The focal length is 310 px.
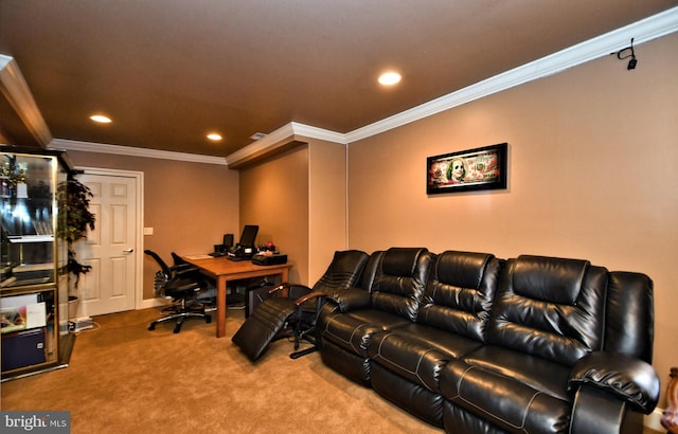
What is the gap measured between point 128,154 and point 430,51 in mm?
4561

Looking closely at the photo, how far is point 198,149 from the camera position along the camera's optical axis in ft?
15.9

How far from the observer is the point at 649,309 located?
5.57ft

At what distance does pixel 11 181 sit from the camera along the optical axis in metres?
2.79

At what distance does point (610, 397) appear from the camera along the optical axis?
1.38m

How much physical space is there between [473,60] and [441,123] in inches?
31.4

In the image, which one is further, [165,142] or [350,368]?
[165,142]

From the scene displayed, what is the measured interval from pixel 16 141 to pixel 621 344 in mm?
5756

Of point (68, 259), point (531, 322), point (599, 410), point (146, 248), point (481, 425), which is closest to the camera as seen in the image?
point (599, 410)

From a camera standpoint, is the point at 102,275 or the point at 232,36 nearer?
the point at 232,36

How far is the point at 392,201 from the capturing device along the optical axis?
11.4 ft

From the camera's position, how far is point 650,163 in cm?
186

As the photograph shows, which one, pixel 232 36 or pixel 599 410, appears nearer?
pixel 599 410

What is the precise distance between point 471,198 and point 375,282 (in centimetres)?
123

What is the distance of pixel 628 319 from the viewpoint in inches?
67.8

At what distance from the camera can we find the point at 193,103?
2953 millimetres

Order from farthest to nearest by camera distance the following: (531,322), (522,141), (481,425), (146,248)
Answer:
1. (146,248)
2. (522,141)
3. (531,322)
4. (481,425)

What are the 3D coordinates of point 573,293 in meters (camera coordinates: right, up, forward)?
(1.46, -0.48, 1.92)

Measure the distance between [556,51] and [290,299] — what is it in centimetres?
318

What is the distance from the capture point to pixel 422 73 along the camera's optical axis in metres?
2.42

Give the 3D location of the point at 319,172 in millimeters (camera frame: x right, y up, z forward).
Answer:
(-247, 566, 3863)

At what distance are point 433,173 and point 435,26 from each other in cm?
145

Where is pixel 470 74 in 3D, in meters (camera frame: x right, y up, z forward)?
(1.05, 1.13, 2.45)
